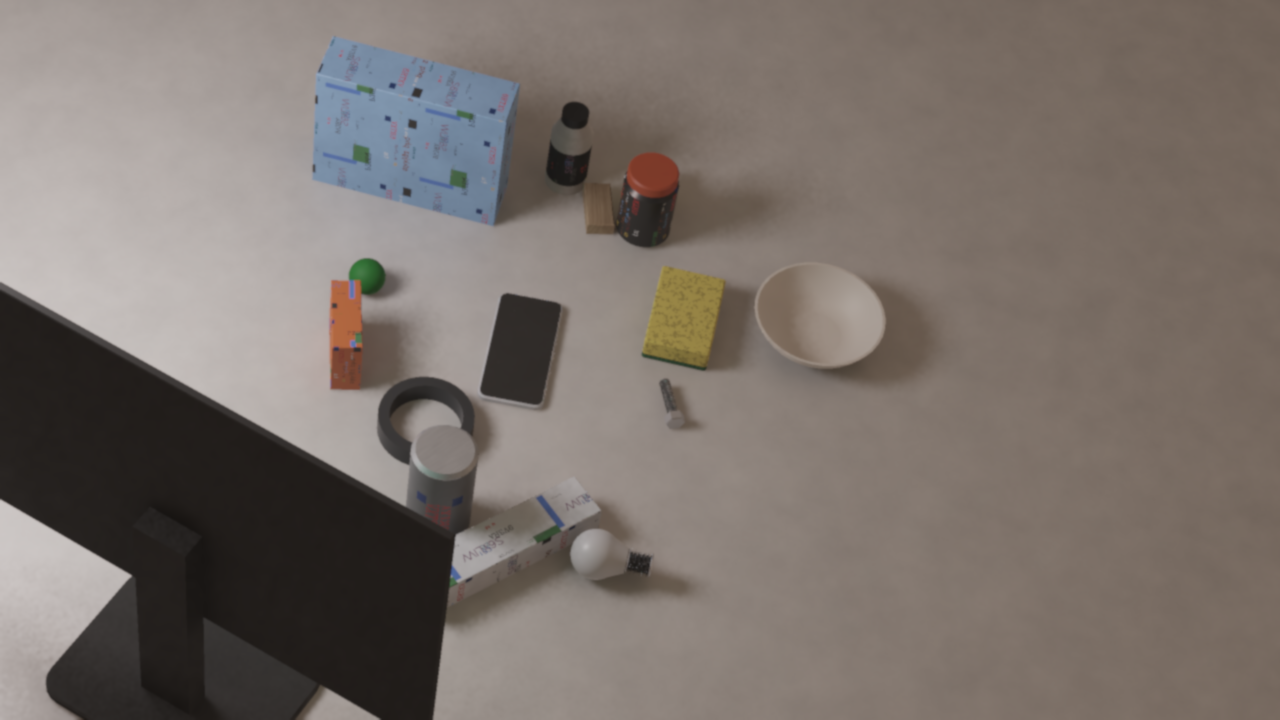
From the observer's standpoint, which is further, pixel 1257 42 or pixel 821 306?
pixel 1257 42

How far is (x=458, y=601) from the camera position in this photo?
2.521 meters

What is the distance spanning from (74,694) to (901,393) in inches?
36.65

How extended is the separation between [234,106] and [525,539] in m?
0.679

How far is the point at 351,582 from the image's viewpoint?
212.5 centimetres

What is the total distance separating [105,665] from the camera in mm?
2418

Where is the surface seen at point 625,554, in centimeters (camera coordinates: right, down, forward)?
(-1.4, 19.3, 253.5)

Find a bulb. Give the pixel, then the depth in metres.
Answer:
[606,556], 2.524 metres

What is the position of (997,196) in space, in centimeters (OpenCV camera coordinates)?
(41.3, -18.9, 295.1)

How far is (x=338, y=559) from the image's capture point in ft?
6.922

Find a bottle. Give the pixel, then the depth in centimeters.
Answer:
[569, 150], 281.1 centimeters

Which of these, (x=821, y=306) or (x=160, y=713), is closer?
(x=160, y=713)

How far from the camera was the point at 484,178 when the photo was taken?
9.085 ft

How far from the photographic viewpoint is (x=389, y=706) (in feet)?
7.347

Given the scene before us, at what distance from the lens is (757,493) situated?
264.9cm

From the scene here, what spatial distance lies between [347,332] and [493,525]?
26.0 cm

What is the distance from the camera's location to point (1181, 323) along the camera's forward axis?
286.7 centimetres

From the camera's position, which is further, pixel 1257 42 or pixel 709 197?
pixel 1257 42

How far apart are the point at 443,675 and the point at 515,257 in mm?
538
